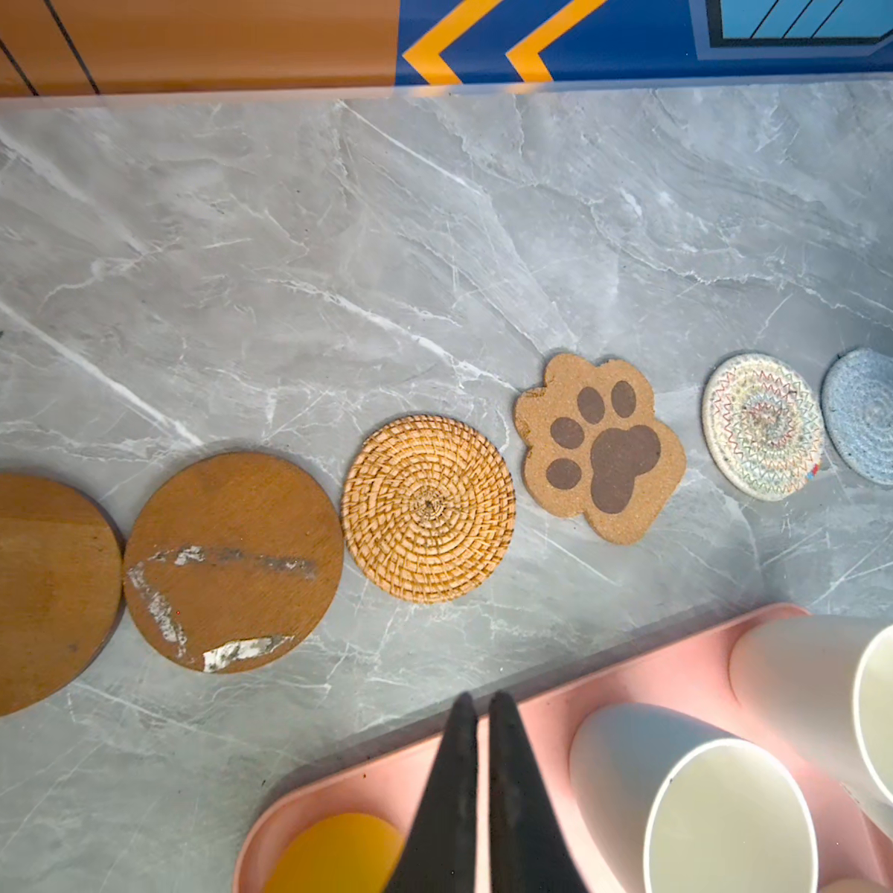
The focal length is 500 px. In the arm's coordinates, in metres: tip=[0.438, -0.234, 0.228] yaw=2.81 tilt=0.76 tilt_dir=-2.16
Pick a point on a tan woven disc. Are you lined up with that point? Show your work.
Tan woven disc: pixel (428, 508)
Where the gripper would land if it went straight down: (393, 629)
Error right in the image ≈ 0.018 m
Error up in the image ≈ 0.065 m
Image right, in the arm's axes = (cos(yaw), sin(yaw)) = (cos(2.81), sin(2.81)) = (-0.946, 0.326)
Image up, in the arm's axes = (-sin(yaw), cos(yaw)) = (-0.326, -0.946)
Move = error right × image right + error up × image up = 0.018 × (-0.946, 0.326) + 0.065 × (-0.326, -0.946) = (-0.038, -0.056) m
New position = tip + move = (0.438, -0.234) + (-0.038, -0.056) = (0.400, -0.290) m
Length of the move = √((-0.038)² + (-0.056)²) = 0.068 m
Lined up (within 0.02 m)? 0.068 ≥ 0.02, so no
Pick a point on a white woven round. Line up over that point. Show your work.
White woven round: pixel (761, 425)
Where the gripper would land if it went straight down: (393, 629)
Error right in the image ≈ 0.267 m
Error up in the image ≈ 0.129 m
Image right, in the arm's axes = (cos(yaw), sin(yaw)) = (cos(2.81), sin(2.81)) = (-0.946, 0.326)
Image up, in the arm's axes = (-sin(yaw), cos(yaw)) = (-0.326, -0.946)
Move = error right × image right + error up × image up = 0.267 × (-0.946, 0.326) + 0.129 × (-0.326, -0.946) = (-0.295, -0.035) m
New position = tip + move = (0.438, -0.234) + (-0.295, -0.035) = (0.143, -0.269) m
Length of the move = √((-0.295)² + (-0.035)²) = 0.297 m
Lined up before moving (within 0.02 m)? 0.297 ≥ 0.02, so no
